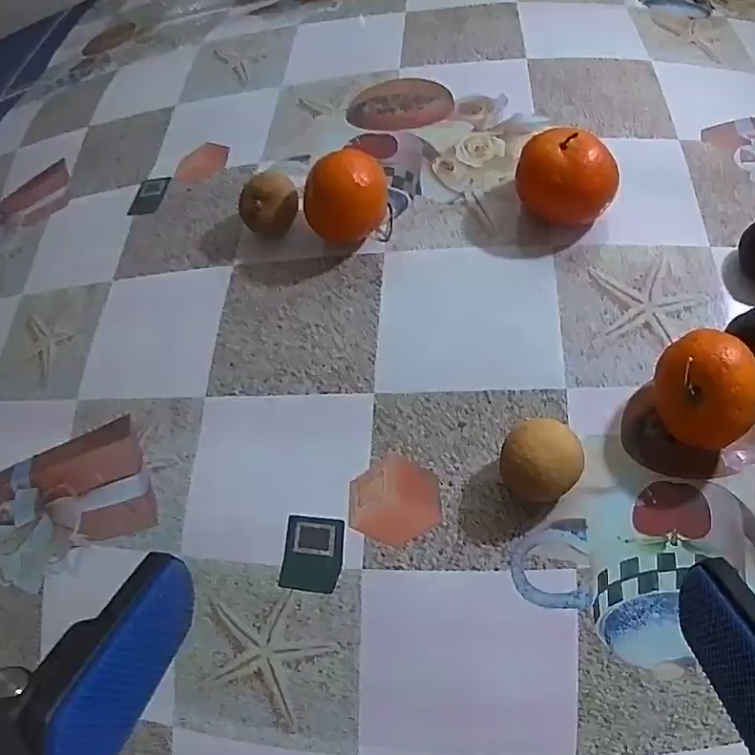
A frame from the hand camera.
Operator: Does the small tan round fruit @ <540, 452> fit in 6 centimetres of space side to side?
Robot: yes
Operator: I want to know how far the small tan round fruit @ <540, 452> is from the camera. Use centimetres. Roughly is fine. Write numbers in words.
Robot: seventeen centimetres
